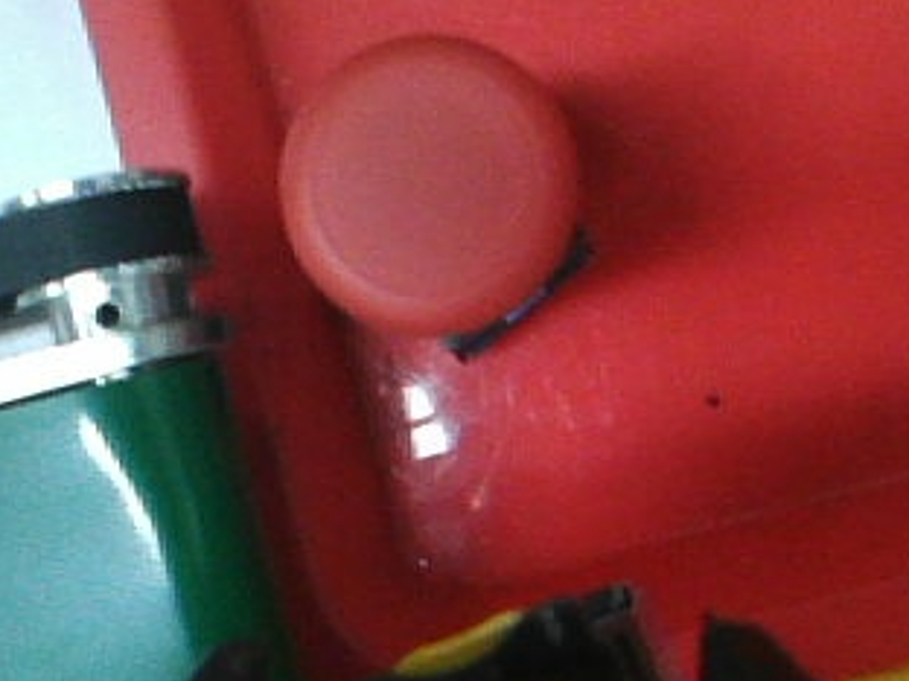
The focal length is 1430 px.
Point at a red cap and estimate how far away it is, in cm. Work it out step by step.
Location: (429, 164)
Edge pixels: (284, 186), (578, 186)
Apparent span = 578 - 284 = 294 px
Real span: about 3.7 cm
Distance from the camera = focal length * real span / apparent span = 1430 * 3.7 / 294 = 18.0 cm
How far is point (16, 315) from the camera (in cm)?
19.2
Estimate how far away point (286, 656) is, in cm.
19.9
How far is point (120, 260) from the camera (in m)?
0.189
